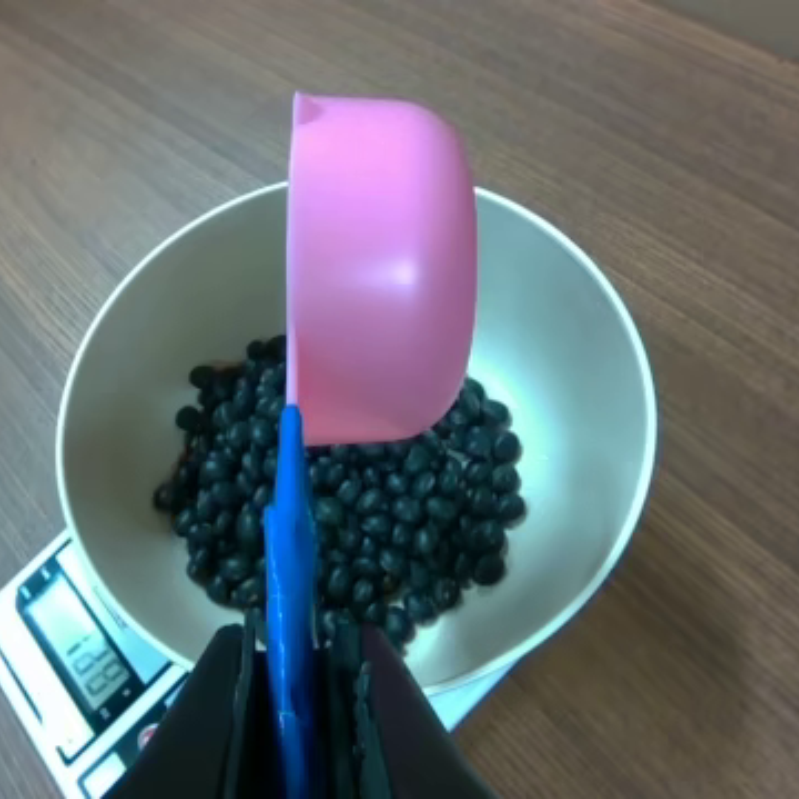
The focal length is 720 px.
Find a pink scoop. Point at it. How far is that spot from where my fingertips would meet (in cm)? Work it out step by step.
Where the fingertips would meet: at (303, 662), depth ≈ 9.5 cm
Pink scoop: at (380, 174), depth ≈ 12.5 cm
Forward = object depth - fingertip depth = 12.5 - 9.5 = 3.0 cm
Right of the fingertips ≈ 1.3 cm
Down from the fingertips ≈ -7.4 cm
Distance = √(forward² + right² + down²) = √(3.0² + 1.3² + (-7.4)²) = 8.1 cm
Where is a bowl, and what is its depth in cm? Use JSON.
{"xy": [196, 300], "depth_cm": 25.5}
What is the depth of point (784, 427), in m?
0.28
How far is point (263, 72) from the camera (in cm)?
43.4
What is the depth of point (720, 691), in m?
0.24
